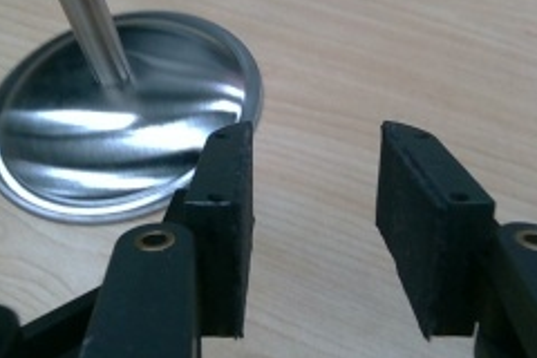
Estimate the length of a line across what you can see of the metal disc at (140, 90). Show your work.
Real span ≈ 14.3 cm
Opposite edges: (14, 202), (215, 25)
Apparent span = sqrt((215 - 14)^2 + (202 - 25)^2) = 268 px
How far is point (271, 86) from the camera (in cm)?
26.3
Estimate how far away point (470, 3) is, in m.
0.299
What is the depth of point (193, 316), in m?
0.057
